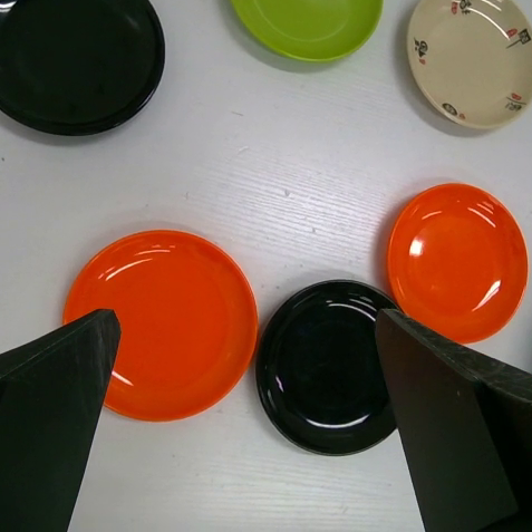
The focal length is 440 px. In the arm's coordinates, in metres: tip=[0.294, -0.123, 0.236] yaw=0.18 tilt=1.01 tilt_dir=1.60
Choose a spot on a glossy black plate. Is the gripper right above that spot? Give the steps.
Glossy black plate: at (71, 66)
Going straight down, the gripper lands at: (195, 317)
Error right in the picture: about -0.102 m
Error up in the picture: about 0.203 m
Picture right, in the arm's axes = (cos(yaw), sin(yaw)) = (cos(0.18), sin(0.18)) = (0.984, 0.179)
Picture up, in the arm's axes = (-sin(yaw), cos(yaw)) = (-0.179, 0.984)
Move = error right * picture right + error up * picture up = -0.102 * (0.984, 0.179) + 0.203 * (-0.179, 0.984) = (-0.137, 0.181) m
Target = tip + move = (0.294, -0.123) + (-0.137, 0.181) = (0.157, 0.058) m
Distance to move = sqrt((-0.137)^2 + 0.181^2) = 0.227 m
Lined up (within 0.02 m)? 0.227 >= 0.02, so no
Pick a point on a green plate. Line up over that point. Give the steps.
Green plate: at (315, 29)
Going straight down, the gripper lands at: (195, 317)
Error right in the picture: about 0.107 m
Error up in the picture: about 0.265 m
Picture right, in the arm's axes = (cos(yaw), sin(yaw)) = (cos(0.18), sin(0.18)) = (0.984, 0.179)
Picture up, in the arm's axes = (-sin(yaw), cos(yaw)) = (-0.179, 0.984)
Move = error right * picture right + error up * picture up = 0.107 * (0.984, 0.179) + 0.265 * (-0.179, 0.984) = (0.058, 0.280) m
Target = tip + move = (0.294, -0.123) + (0.058, 0.280) = (0.352, 0.157) m
Distance to move = sqrt(0.058^2 + 0.280^2) = 0.286 m
Lined up to begin with (within 0.02 m)? 0.286 >= 0.02, so no
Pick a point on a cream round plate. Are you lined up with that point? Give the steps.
Cream round plate: at (473, 47)
Going straight down, the gripper lands at: (195, 317)
Error right in the picture: about 0.279 m
Error up in the picture: about 0.273 m
Picture right, in the arm's axes = (cos(yaw), sin(yaw)) = (cos(0.18), sin(0.18)) = (0.984, 0.179)
Picture up, in the arm's axes = (-sin(yaw), cos(yaw)) = (-0.179, 0.984)
Move = error right * picture right + error up * picture up = 0.279 * (0.984, 0.179) + 0.273 * (-0.179, 0.984) = (0.226, 0.319) m
Target = tip + move = (0.294, -0.123) + (0.226, 0.319) = (0.520, 0.196) m
Distance to move = sqrt(0.226^2 + 0.319^2) = 0.391 m
Lined up (within 0.02 m)? 0.391 >= 0.02, so no
